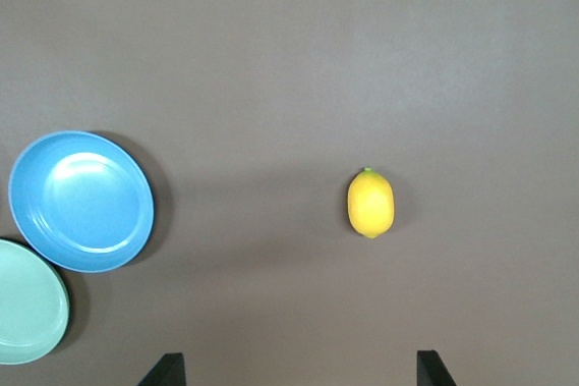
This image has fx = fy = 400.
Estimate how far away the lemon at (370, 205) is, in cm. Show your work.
Physical size ≈ 8.9 cm
Edge pixels: (370, 168), (370, 237)
Size in the image = 237 - 168 = 69 px
Depth = focal length × physical size / size in the image = 400 × 8.9 / 69 = 51.6 cm
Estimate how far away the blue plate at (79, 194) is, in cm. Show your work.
Physical size ≈ 19.5 cm
Edge pixels: (27, 147), (134, 254)
Size in the image = √((134 - 27)² + (254 - 147)²) = 151 px
Depth = focal length × physical size / size in the image = 400 × 19.5 / 151 = 51.7 cm
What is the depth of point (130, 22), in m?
0.51
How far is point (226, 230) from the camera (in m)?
0.56
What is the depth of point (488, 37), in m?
0.50
